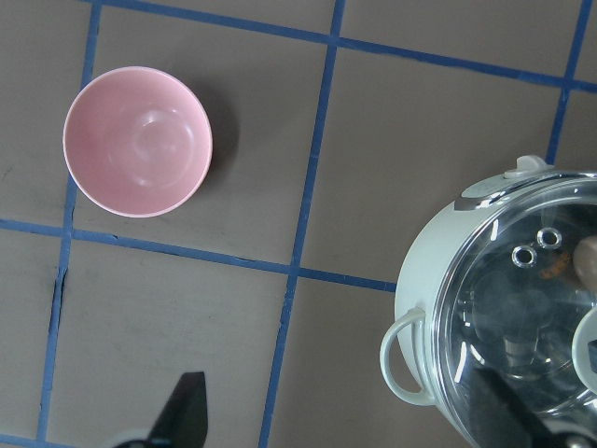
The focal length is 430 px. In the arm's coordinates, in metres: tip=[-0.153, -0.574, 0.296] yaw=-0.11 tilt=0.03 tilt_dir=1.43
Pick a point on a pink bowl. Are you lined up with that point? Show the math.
Pink bowl: pixel (138, 140)
Spot straight below the gripper: (312, 259)
Error right in the picture ≈ -0.175 m
Error up in the picture ≈ 0.126 m
Picture right, in the arm's axes = (cos(yaw), sin(yaw)) = (cos(-0.11), sin(-0.11)) = (0.994, -0.110)
Picture up, in the arm's axes = (-sin(yaw), cos(yaw)) = (0.110, 0.994)
Move = error right × picture right + error up × picture up = -0.175 × (0.994, -0.110) + 0.126 × (0.110, 0.994) = (-0.160, 0.144) m
New position = tip + move = (-0.153, -0.574) + (-0.160, 0.144) = (-0.313, -0.430) m
Length of the move = √((-0.160)² + 0.144²) = 0.215 m
Lined up (within 0.02 m)? 0.215 ≥ 0.02, so no
